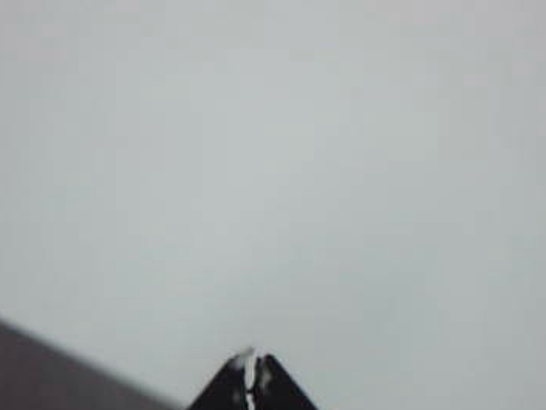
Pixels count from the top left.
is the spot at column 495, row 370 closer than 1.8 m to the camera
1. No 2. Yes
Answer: 2
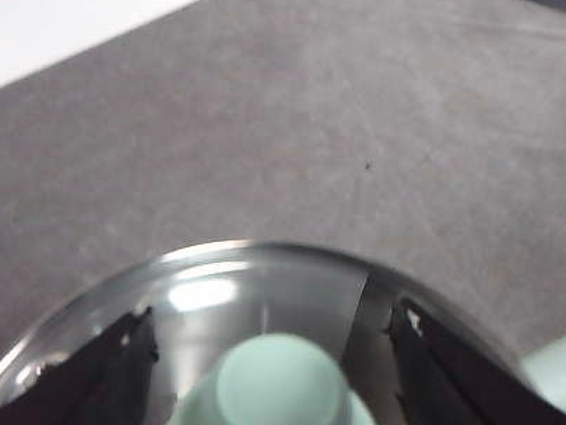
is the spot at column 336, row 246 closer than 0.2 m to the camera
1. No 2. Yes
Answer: 1
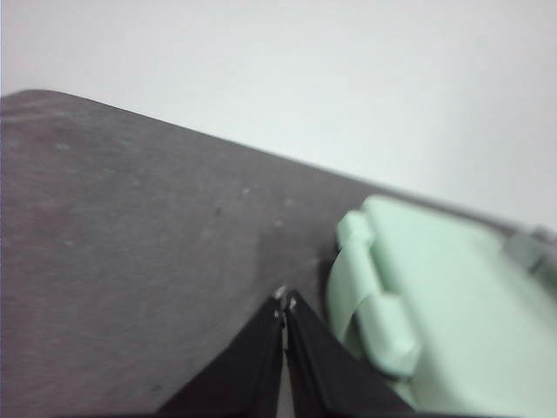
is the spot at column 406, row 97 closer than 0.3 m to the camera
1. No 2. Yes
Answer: 1
